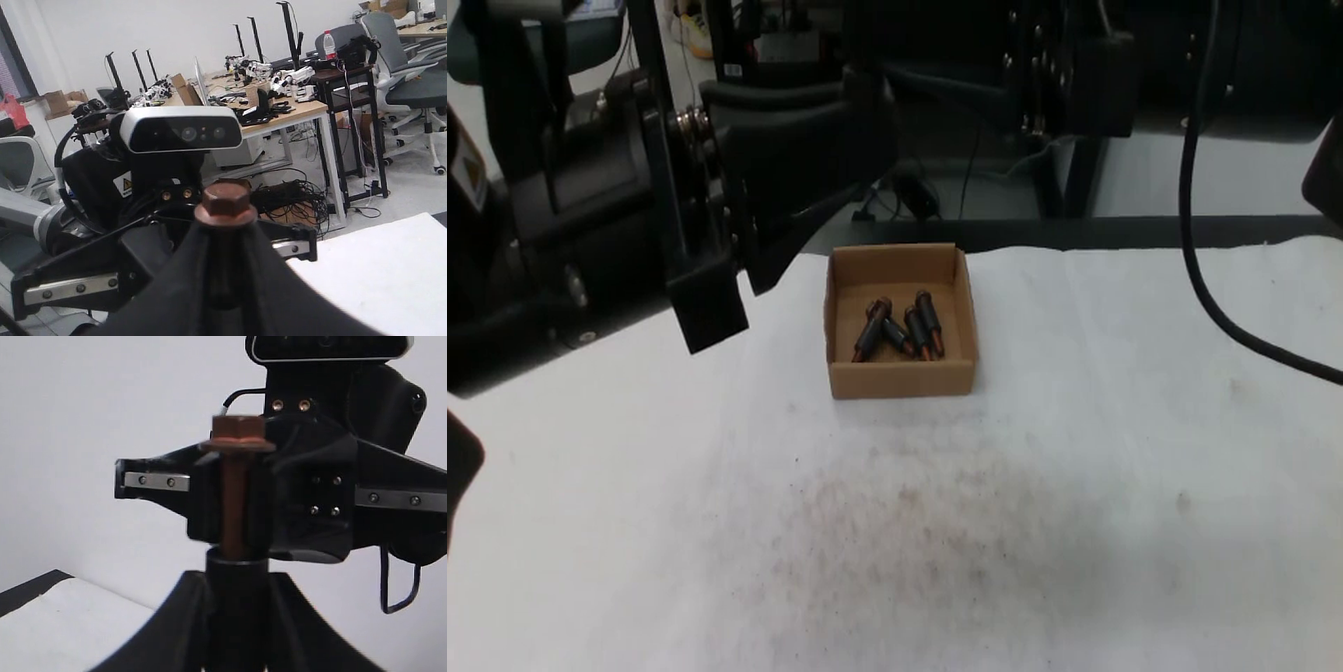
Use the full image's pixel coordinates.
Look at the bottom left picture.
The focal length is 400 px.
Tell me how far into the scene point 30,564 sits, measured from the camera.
About 88 centimeters.
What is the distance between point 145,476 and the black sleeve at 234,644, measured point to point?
About 11 centimeters.
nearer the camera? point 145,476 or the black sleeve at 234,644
The black sleeve at 234,644.
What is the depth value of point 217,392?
About 66 centimeters.
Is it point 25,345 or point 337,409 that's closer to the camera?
Point 337,409.
